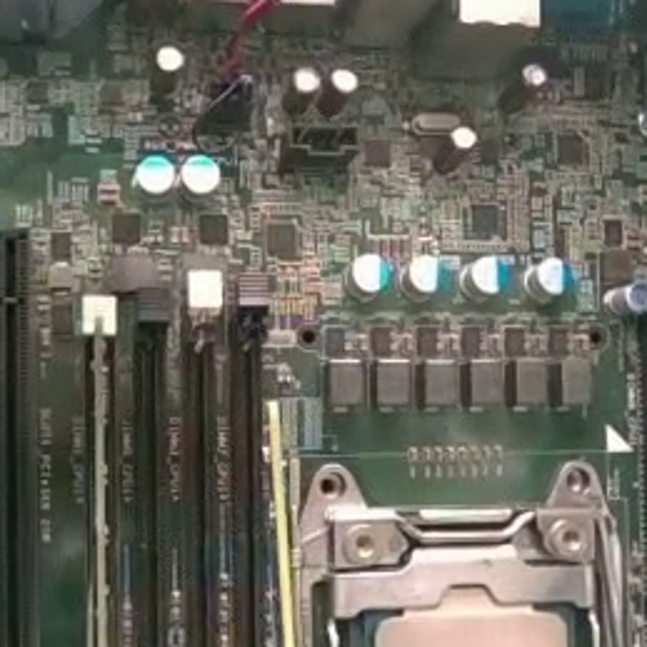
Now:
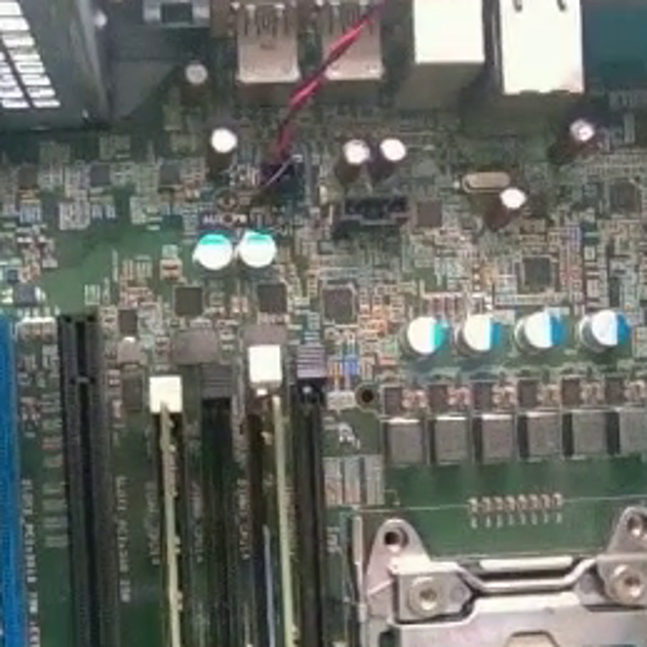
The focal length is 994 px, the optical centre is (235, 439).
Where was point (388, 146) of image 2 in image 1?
[339, 76]
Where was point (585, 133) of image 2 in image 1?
[538, 78]
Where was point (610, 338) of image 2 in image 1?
[556, 286]
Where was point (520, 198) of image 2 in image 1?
[471, 139]
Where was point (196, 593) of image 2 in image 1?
[122, 533]
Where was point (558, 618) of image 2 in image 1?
[496, 571]
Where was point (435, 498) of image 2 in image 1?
[374, 445]
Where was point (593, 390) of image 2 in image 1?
[536, 341]
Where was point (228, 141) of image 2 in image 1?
[175, 59]
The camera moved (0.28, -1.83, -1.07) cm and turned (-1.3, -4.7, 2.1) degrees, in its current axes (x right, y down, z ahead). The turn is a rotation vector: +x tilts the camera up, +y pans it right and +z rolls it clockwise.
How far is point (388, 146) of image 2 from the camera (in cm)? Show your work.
Same point in image 1: (339, 76)
Lens distortion: small
Corrected for the turn = (339, 76) rotated by (1.3, 4.7, -2.1) degrees = (409, 41)
Shift in y = 41 - 146 = -105 px
Pixels from centre = 41 - 439 = -398 px
Depth = (focal length * move down - pixels from centre * move ahead) / shift = (994 * (-1.83) - (-398) * (-1.07)) / (-105) = (-1819.02 - 425.86) / (-105) = -2244.88 / (-105) = 21.4 cm
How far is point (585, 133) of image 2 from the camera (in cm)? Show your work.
Same point in image 1: (538, 78)
Lens distortion: small
Corrected for the turn = (538, 78) rotated by (1.3, 4.7, -2.1) degrees = (618, 29)
Shift in y = 29 - 133 = -104 px
Pixels from centre = 29 - 439 = -410 px
Depth = (focal length * move down - pixels from centre * move ahead) / shift = (994 * (-1.83) - (-410) * (-1.07)) / (-104) = (-1819.02 - 438.7) / (-104) = -2257.72 / (-104) = 21.7 cm
